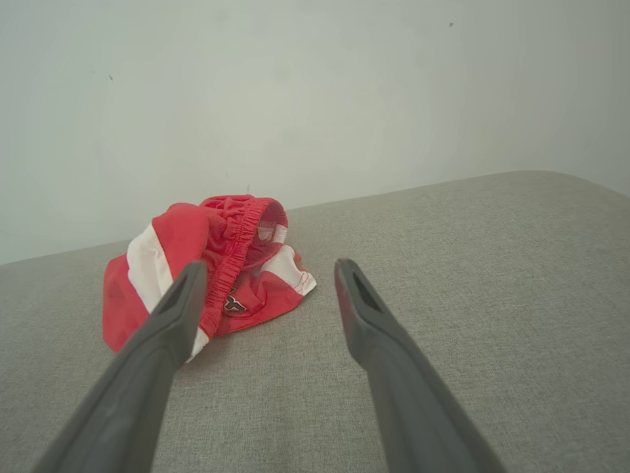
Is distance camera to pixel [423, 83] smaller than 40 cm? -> No.
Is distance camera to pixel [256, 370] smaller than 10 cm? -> No.
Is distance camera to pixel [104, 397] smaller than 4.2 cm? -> No.
